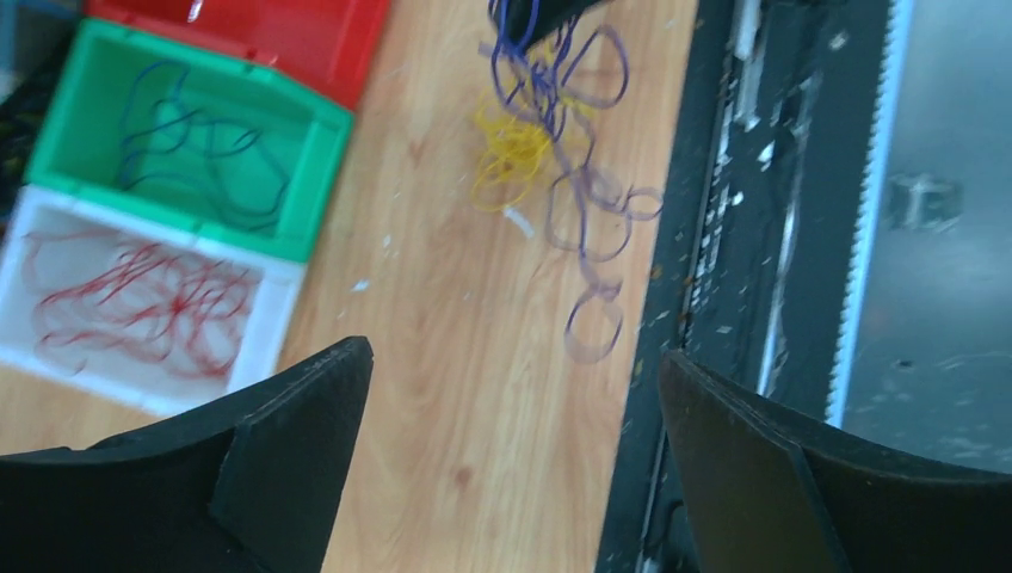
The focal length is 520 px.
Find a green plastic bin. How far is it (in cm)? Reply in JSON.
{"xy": [187, 140], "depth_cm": 42.0}
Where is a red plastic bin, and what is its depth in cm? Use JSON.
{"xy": [307, 36], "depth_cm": 42.4}
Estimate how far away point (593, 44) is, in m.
0.419
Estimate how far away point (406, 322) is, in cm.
41.5
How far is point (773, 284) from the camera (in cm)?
40.7
